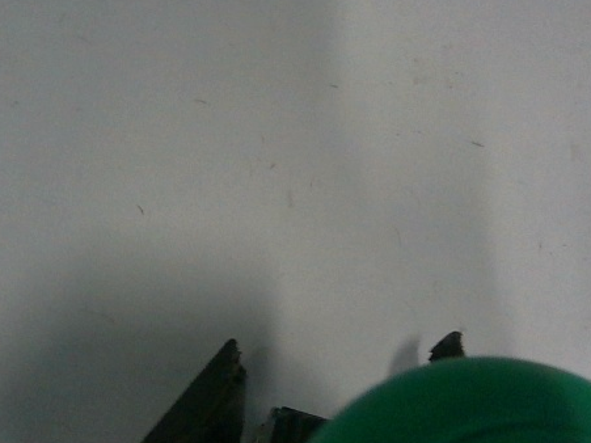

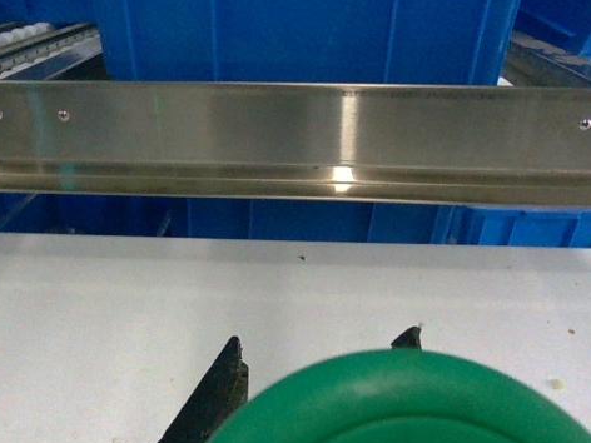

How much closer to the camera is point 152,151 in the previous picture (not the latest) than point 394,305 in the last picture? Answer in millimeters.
332 millimeters
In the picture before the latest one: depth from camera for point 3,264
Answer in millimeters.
99 millimeters
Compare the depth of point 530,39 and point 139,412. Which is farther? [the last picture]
point 530,39
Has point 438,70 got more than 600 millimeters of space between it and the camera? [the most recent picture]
nope
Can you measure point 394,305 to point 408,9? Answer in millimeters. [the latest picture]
237 millimeters
